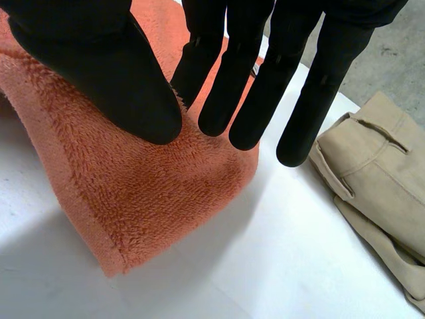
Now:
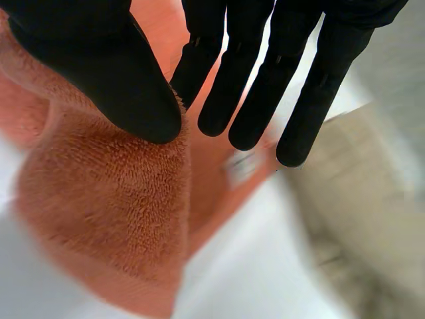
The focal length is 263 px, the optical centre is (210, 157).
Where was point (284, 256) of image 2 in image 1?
[378, 284]
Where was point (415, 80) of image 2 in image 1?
[408, 62]
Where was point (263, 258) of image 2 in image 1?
[356, 295]
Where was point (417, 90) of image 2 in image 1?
[413, 70]
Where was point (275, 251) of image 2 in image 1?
[365, 281]
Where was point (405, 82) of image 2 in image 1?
[398, 65]
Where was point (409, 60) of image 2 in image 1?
[396, 43]
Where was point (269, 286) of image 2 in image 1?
out of view
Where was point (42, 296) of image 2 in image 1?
out of view
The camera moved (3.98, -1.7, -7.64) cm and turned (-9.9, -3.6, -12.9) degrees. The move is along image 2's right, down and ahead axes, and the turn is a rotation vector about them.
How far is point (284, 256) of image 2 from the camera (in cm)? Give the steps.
In image 1: (378, 284)
Lens distortion: small
With the camera's turn undone = (378, 284) rotated by (9.9, 3.6, 12.9) degrees = (361, 269)
Parallax in x = 361 - 284 = 77 px
Pixels from centre = 361 - 210 = 151 px
Depth = (focal length × move right - pixels from centre × move ahead) / parallax = (263 × 3.98 - 151 × (-7.64)) / 77 = (1046.74 - (-1153.64)) / 77 = 2200.38 / 77 = 28.6 cm
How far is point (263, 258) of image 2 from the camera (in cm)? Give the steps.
In image 1: (356, 295)
Lens distortion: small
With the camera's turn undone = (356, 295) rotated by (9.9, 3.6, 12.9) degrees = (337, 274)
Parallax in x = 337 - 263 = 74 px
Pixels from centre = 337 - 210 = 127 px
Depth = (focal length × move right - pixels from centre × move ahead) / parallax = (263 × 3.98 - 127 × (-7.64)) / 74 = (1046.74 - (-970.28)) / 74 = 2017.02 / 74 = 27.3 cm
